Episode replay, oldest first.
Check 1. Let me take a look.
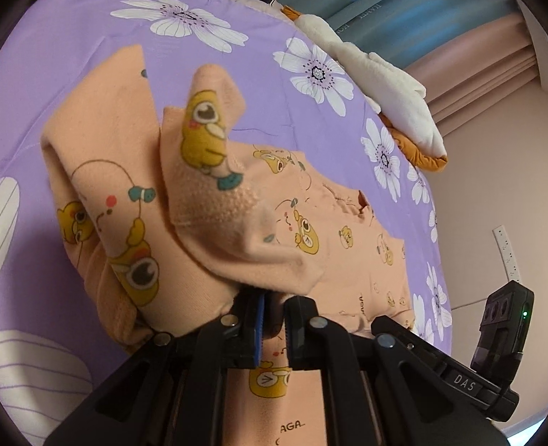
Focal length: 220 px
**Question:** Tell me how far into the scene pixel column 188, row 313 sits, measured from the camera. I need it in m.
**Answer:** 0.071 m

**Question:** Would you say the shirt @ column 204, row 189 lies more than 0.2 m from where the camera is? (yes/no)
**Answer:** No

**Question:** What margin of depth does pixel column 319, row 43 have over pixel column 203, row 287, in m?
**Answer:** 0.494 m

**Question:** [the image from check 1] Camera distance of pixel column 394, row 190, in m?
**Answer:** 0.523 m

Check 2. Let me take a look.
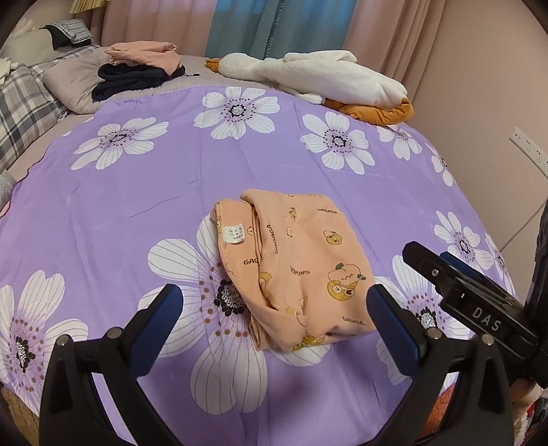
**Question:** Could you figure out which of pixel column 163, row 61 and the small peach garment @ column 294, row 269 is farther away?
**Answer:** Pixel column 163, row 61

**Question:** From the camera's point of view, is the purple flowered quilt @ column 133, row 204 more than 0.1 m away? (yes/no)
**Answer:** Yes

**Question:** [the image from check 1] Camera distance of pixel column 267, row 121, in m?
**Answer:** 0.218 m

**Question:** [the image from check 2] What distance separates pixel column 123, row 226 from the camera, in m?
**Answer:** 0.250 m

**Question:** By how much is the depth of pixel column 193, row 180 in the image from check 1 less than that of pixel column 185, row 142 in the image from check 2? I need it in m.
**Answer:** 0.366 m

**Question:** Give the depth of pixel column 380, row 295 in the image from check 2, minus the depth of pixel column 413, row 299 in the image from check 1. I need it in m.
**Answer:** -0.225 m

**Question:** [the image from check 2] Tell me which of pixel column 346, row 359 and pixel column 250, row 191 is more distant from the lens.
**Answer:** Pixel column 250, row 191

